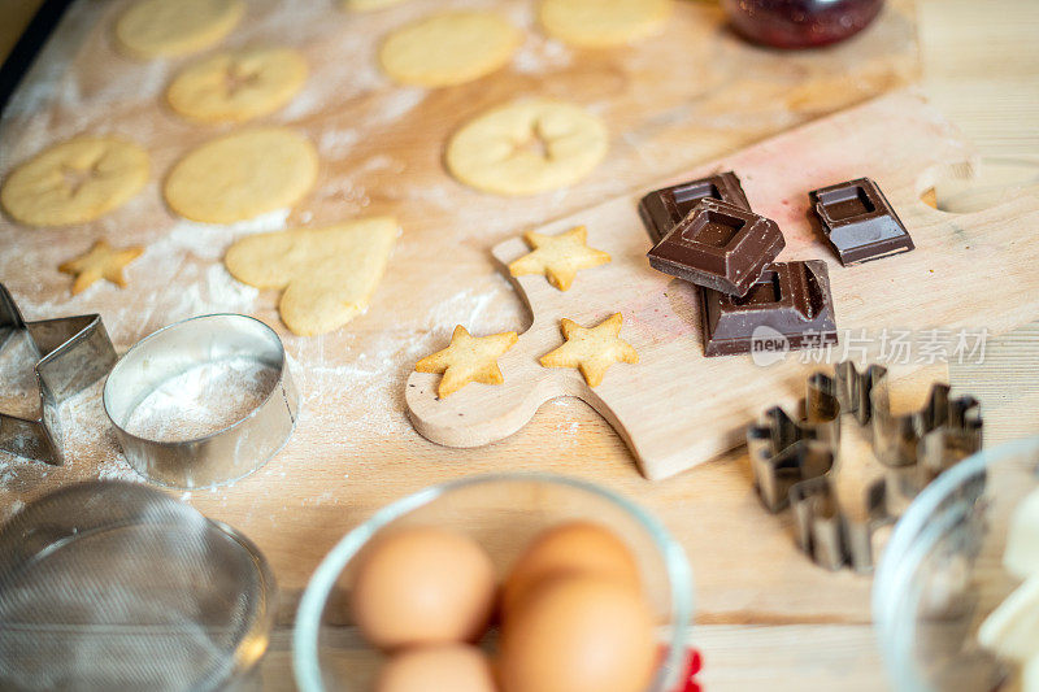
**Question:** Can you tell whether the dark chocolate square seen at (x=718, y=247) is broader than 6.9 cm? True or false?
**Answer:** False.

**Question:** In the real world, how wide is the brown egg seen at (x=424, y=590) in centimeters? Roughly is fine.
**Answer:** About 5 cm, judging by the image.

**Question:** Do you know how wide the round metal cookie cutter seen at (x=179, y=369) is in centimeters? Roughly is fine.
**Answer:** I'd put it at 7 cm.

**Question:** Depth to the brown egg seen at (x=424, y=590), please. In centimeters, please. Roughly is fine.
**Answer:** Its depth is about 47 cm.

